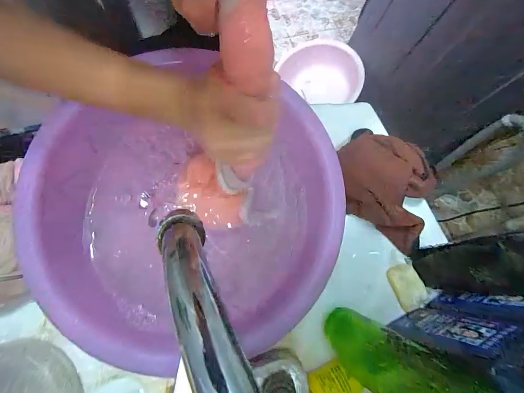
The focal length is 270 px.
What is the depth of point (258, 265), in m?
0.279
